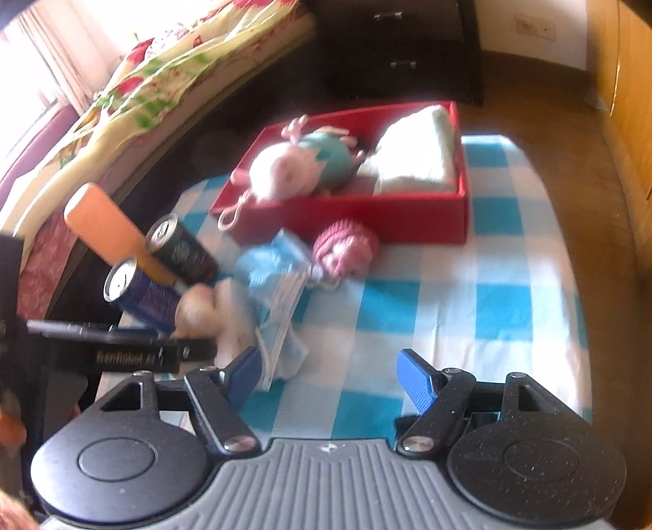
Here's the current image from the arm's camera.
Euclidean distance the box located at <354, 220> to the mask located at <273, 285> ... 10.1 cm
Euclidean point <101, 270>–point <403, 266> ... 57.2 cm
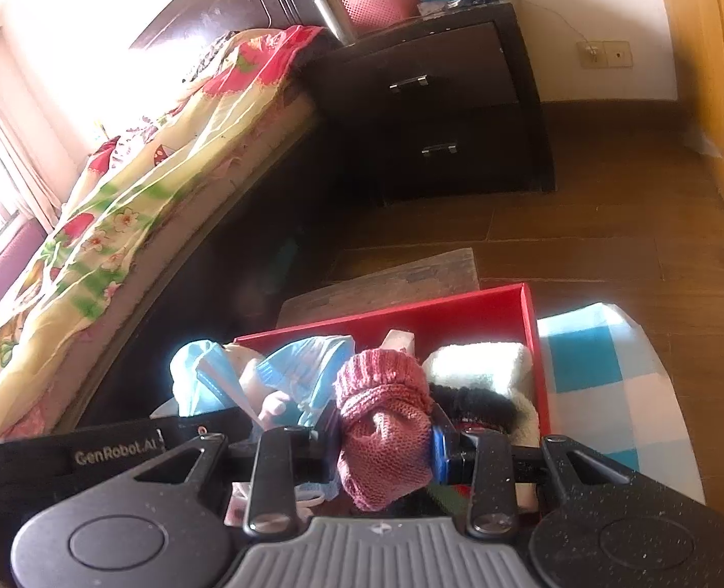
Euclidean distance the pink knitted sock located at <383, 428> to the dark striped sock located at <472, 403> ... 9.1 cm
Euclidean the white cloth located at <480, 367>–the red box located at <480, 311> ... 8.5 cm
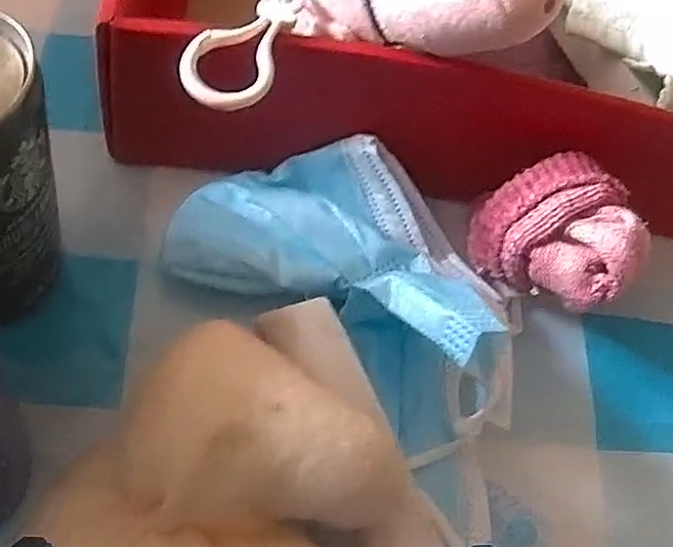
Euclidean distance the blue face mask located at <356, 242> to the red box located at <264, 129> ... 5.2 cm
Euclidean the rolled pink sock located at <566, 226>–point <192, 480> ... 16.0 cm
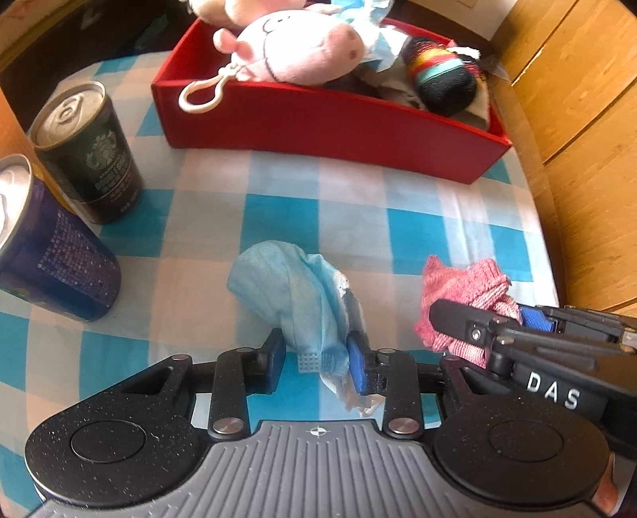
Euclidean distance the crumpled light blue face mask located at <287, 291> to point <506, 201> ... 26.0 cm
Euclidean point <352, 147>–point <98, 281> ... 20.1 cm
